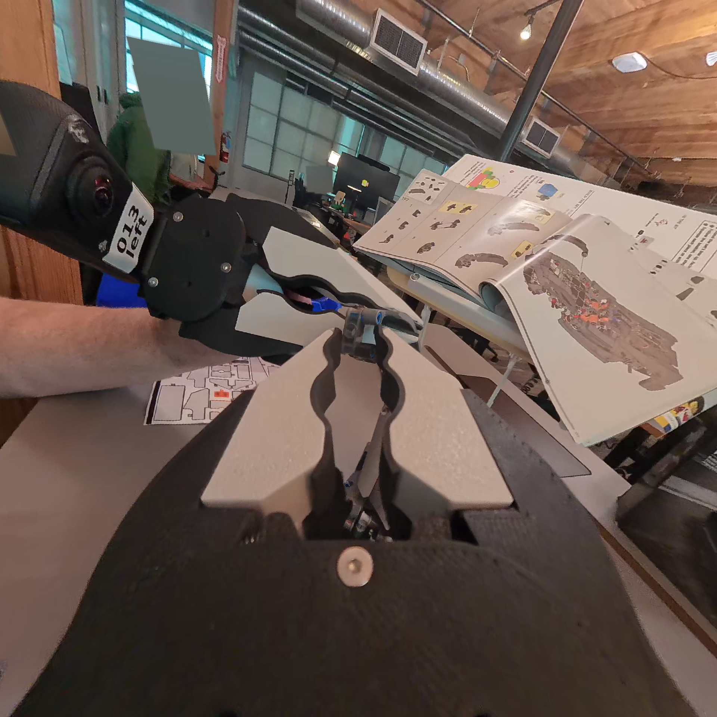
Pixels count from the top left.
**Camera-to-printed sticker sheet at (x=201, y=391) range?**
35.3 centimetres.

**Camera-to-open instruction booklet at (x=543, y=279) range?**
34.0 centimetres.

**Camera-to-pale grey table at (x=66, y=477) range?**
23.2 centimetres.

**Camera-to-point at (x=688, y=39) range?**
259.3 centimetres.

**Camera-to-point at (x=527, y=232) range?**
41.6 centimetres.

